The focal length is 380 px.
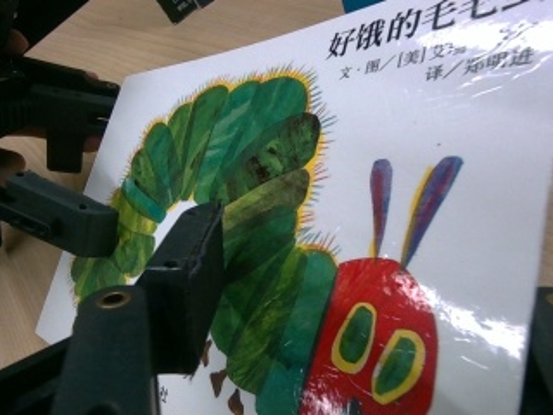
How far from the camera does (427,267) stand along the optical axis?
0.080 meters

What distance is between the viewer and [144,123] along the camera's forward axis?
0.166m

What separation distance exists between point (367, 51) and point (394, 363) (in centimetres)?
8.4

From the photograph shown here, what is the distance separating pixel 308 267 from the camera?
3.59 inches

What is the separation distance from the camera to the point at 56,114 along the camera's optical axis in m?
0.193

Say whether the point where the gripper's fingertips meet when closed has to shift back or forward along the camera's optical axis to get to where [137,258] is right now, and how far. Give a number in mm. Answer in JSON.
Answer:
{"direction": "forward", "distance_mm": 27}

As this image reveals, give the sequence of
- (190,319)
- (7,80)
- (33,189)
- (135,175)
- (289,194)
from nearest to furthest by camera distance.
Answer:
1. (190,319)
2. (289,194)
3. (33,189)
4. (135,175)
5. (7,80)

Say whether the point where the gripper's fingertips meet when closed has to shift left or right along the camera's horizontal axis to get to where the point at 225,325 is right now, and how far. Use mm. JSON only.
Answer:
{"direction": "left", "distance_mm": 22}

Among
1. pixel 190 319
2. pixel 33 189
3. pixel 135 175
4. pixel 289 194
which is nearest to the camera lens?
pixel 190 319

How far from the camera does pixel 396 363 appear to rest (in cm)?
7.4

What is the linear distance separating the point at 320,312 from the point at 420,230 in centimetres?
3.0

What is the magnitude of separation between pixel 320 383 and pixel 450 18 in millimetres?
95

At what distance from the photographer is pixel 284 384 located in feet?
0.292

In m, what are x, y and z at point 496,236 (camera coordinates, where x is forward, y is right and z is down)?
(0.073, 0.044, 0.006)

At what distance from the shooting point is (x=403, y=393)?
6.2 centimetres

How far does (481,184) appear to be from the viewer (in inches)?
3.04

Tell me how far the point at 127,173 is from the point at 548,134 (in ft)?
0.483

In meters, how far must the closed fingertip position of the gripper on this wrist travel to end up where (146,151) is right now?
0.083

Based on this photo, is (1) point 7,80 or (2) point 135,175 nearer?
(2) point 135,175

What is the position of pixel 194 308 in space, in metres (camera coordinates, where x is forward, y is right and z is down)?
(0.071, -0.015, 0.019)

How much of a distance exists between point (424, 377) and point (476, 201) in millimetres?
37

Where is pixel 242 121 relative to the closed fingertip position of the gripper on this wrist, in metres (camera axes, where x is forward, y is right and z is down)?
(0.013, -0.021, -0.035)

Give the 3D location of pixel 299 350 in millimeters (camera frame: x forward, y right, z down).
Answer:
(89, 6, 34)

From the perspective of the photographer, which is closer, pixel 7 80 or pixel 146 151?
pixel 146 151

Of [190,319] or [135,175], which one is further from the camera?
[135,175]

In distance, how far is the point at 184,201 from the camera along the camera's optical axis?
0.422 feet

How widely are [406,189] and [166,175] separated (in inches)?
3.52
